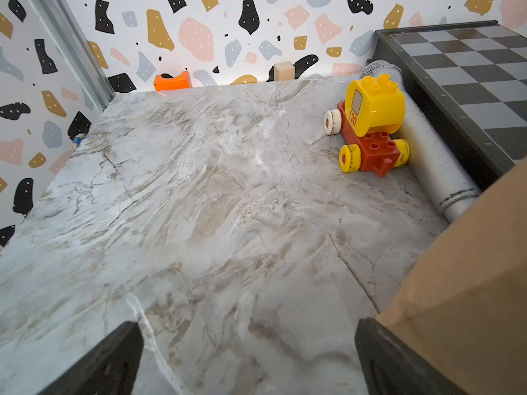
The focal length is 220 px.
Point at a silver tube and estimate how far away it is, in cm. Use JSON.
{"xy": [452, 190], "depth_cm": 17.8}
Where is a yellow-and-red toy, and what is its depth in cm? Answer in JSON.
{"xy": [368, 116], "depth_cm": 20.3}
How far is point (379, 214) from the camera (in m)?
0.202
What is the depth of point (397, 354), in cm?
6.9
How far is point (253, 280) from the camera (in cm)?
17.8
